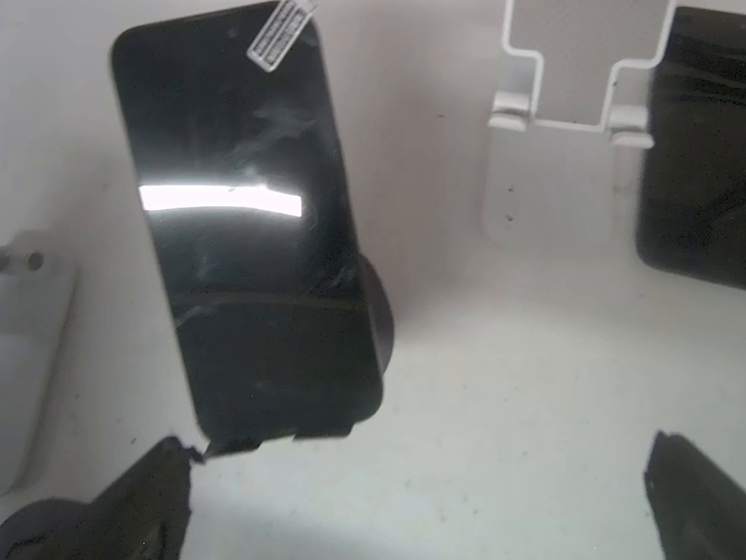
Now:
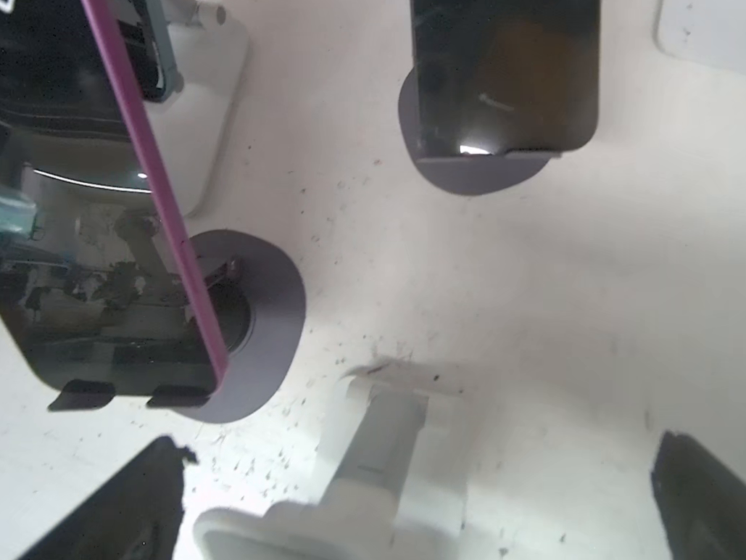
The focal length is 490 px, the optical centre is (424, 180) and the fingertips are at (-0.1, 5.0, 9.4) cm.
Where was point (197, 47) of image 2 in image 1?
[17, 293]
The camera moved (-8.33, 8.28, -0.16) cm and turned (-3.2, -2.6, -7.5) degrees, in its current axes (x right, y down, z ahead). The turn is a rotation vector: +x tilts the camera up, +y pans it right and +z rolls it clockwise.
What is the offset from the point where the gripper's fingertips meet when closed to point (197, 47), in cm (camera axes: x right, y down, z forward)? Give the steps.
Match in image 1: (17, 293)
Lens distortion: small, but non-square pixels can throw off triangulation
Depth ≈ 27.4 cm
Right of the camera ≈ -12.7 cm
Down from the camera ≈ -7.0 cm
From the fingertips = (right, down, depth) − fingertips = (-12.7, -7.0, 27.4) − (-0.1, 5.0, 9.4) = (-12.6, -12.0, 18.0) cm
Between the fingers? no
